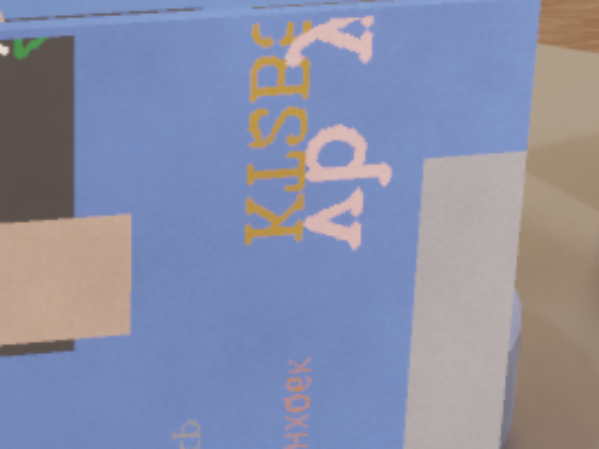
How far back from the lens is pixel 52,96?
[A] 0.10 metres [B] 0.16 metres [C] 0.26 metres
C
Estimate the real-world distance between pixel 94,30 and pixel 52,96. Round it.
0.01 metres
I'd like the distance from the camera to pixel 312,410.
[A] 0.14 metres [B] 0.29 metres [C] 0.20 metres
B
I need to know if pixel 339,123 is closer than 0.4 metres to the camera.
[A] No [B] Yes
B
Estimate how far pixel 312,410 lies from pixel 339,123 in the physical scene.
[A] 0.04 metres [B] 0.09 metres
A
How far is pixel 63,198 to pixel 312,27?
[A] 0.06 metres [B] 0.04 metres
B
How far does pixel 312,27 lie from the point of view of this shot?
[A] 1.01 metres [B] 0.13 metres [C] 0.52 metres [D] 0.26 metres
D
